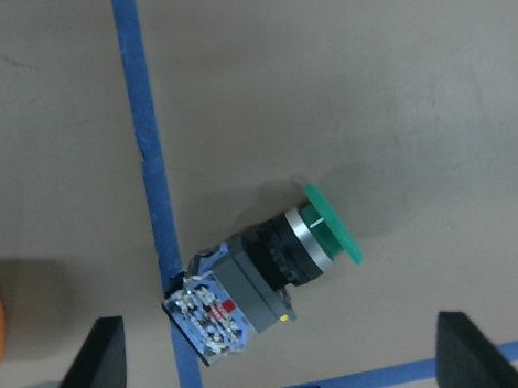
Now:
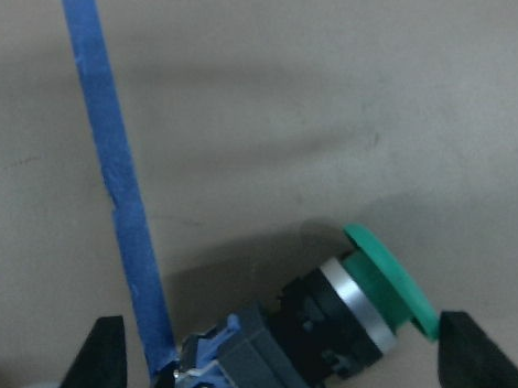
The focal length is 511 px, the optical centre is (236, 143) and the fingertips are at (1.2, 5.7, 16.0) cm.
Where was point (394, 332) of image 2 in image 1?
[330, 258]
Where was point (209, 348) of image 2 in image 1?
[207, 263]
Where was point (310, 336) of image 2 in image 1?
[274, 258]
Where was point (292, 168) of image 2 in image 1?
[271, 142]
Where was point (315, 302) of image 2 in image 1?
[278, 237]
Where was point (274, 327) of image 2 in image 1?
[251, 252]
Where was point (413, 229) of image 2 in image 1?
[355, 190]
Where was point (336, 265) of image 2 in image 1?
[295, 212]
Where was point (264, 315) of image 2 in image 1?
[245, 243]
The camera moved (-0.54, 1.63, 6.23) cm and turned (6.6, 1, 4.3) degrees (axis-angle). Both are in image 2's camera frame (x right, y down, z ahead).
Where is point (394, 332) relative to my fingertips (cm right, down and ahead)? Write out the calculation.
Match in image 1: (330, 258)
Lens distortion: small
Without the rotation = (330, 258) rotated by (-6.6, -1, -4.3) degrees = (335, 314)
Shift in x = 335 - 394 = -59 px
Pixels from centre = 335 - 236 = 99 px
Depth = (focal length × move right - pixels from centre × move ahead) / shift = (511 × (-0.54) - 99 × 6.23) / (-59) = (-275.94 - 616.77) / (-59) = -892.71 / (-59) = 15.1 cm
Right of the camera = (x - centre x) × depth / focal length = (394 - 236) × 15.1 / 511 = 4.7 cm
Down from the camera = (y - centre y) × depth / focal length = (332 - 143) × 15.1 / 511 = 5.6 cm
From the fingertips = (right, down, depth) - fingertips = (4.7, 5.6, 15.1) - (1.2, 5.7, 16.0) = (3.5, -0.1, -0.9) cm
Between the fingers? maybe
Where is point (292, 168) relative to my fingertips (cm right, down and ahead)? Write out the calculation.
Match in image 1: (271, 142)
Lens distortion: small
Without the rotation = (271, 142) rotated by (-6.6, -1, -4.3) degrees = (264, 199)
Shift in y = 199 - 168 = 31 px
Pixels from centre = 199 - 143 = 56 px
Depth = (focal length × move down - pixels from centre × move ahead) / shift = (511 × 1.63 - 56 × 6.23) / 31 = (832.93 - 348.88) / 31 = 484.05 / 31 = 15.6 cm
Right of the camera = (x - centre x) × depth / focal length = (292 - 236) × 15.6 / 511 = 1.7 cm
Down from the camera = (y - centre y) × depth / focal length = (168 - 143) × 15.6 / 511 = 0.8 cm
From the fingertips = (right, down, depth) - fingertips = (1.7, 0.8, 15.6) - (1.2, 5.7, 16.0) = (0.5, -4.9, -0.4) cm
Between the fingers? no
